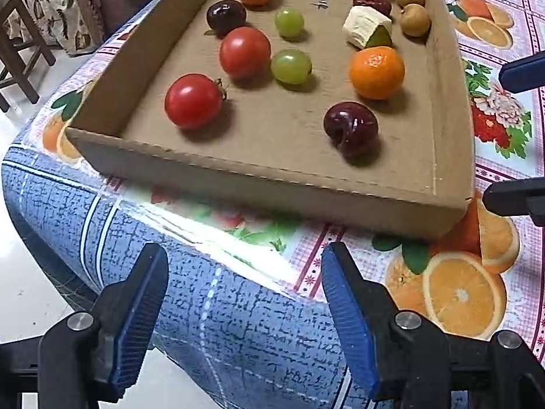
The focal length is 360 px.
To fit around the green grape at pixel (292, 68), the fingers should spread 2.5 centimetres.
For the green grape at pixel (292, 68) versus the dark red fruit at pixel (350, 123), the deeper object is the green grape.
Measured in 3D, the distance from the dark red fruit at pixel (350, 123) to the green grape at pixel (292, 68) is 5.7 centimetres.
